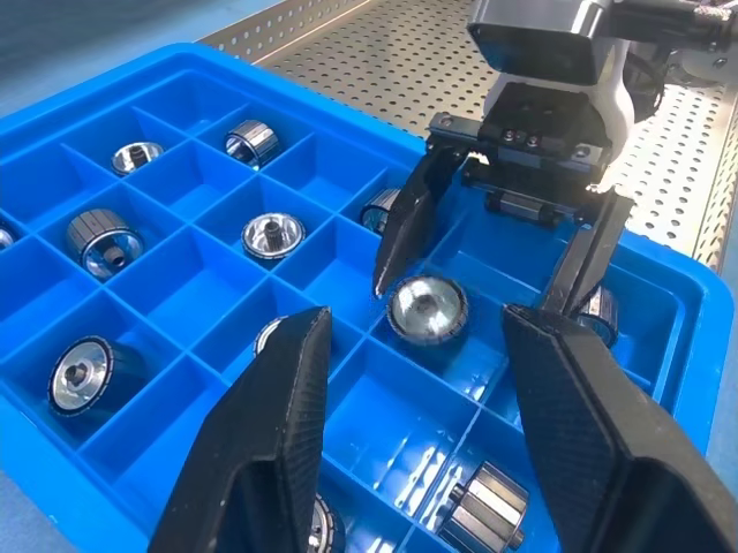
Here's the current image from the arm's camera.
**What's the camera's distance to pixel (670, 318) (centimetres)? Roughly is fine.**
21 centimetres.

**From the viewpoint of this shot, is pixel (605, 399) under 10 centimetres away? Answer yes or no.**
yes

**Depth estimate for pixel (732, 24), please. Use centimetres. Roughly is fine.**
Around 13 centimetres.

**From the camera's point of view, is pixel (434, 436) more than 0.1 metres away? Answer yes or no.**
yes

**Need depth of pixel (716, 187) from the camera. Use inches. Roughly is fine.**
It's roughly 13 inches from the lens.

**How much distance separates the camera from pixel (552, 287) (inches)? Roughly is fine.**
7 inches, roughly.

